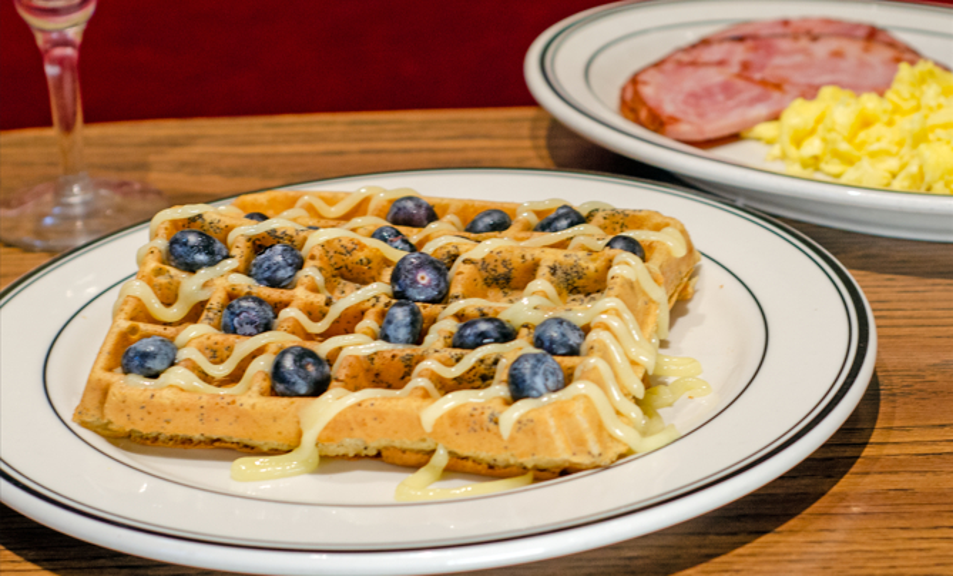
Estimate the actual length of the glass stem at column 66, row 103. 6 centimeters
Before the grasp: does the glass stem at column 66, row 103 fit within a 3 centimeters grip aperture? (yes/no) yes
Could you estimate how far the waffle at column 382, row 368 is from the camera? 37 centimeters
